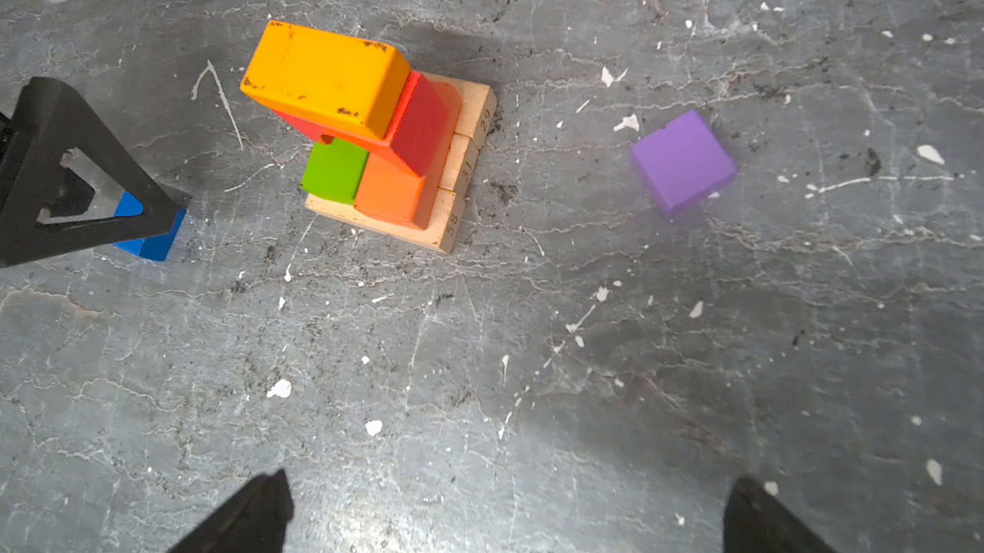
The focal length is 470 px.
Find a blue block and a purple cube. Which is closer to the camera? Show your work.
Blue block: pixel (153, 248), depth ≈ 25.1 cm
Purple cube: pixel (680, 158), depth ≈ 18.4 cm
Compare the depths: 18.4 < 25.1
Answer: purple cube
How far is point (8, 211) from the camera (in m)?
0.17
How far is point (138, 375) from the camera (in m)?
0.24
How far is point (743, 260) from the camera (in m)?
0.18
